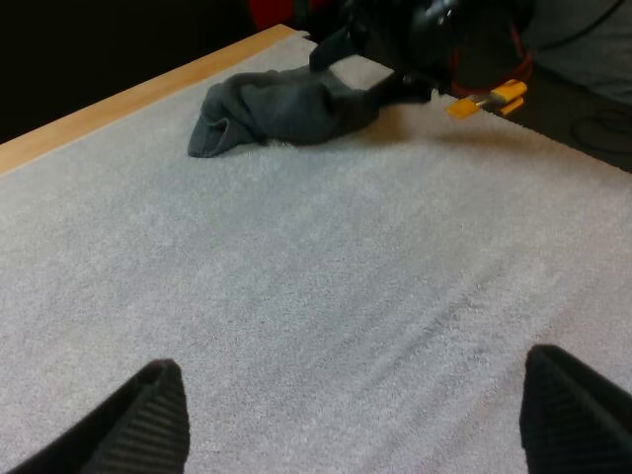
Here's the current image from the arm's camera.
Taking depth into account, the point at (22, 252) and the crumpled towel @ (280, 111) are 11.1 in apart.
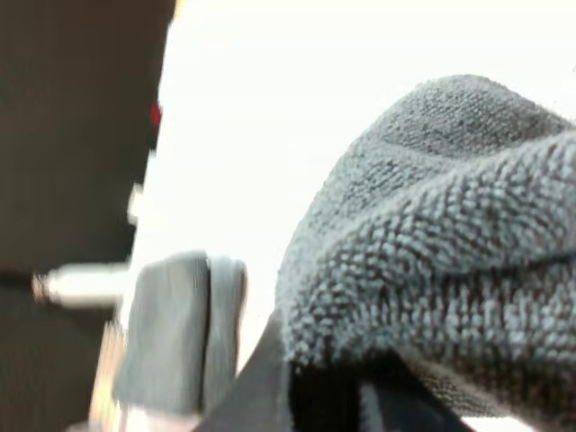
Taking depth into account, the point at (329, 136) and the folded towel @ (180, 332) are 8.2 in apart.
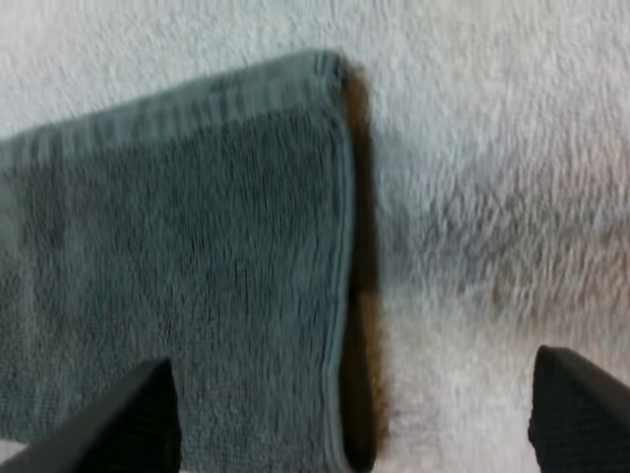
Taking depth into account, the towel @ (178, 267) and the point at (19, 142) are 4.8 in apart.
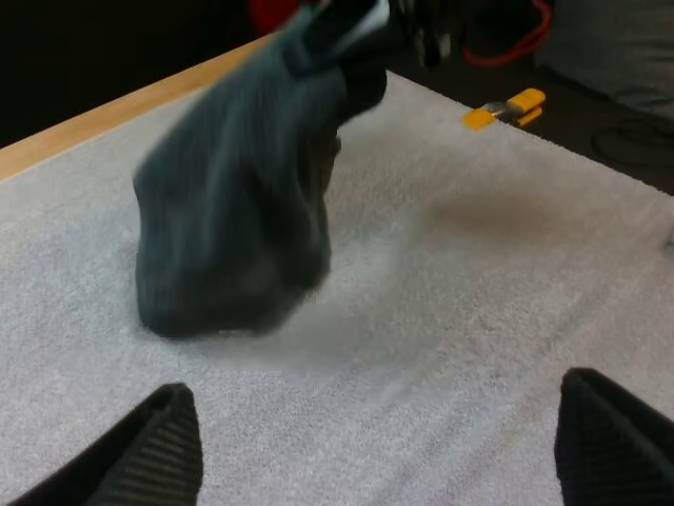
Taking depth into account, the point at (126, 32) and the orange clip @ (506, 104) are 27.7 in apart.
